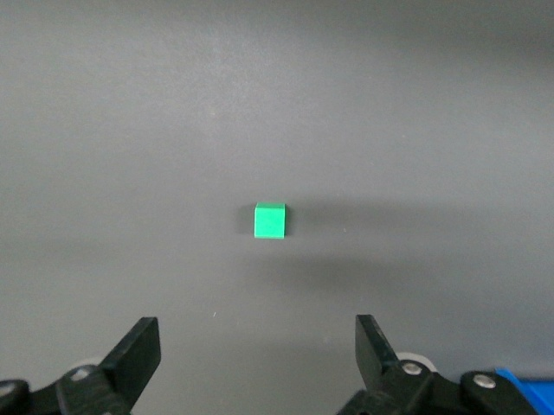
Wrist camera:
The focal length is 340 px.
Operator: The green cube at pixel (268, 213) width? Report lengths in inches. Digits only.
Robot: 1.4
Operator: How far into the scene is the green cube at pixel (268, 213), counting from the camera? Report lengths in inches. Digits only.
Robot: 15.9
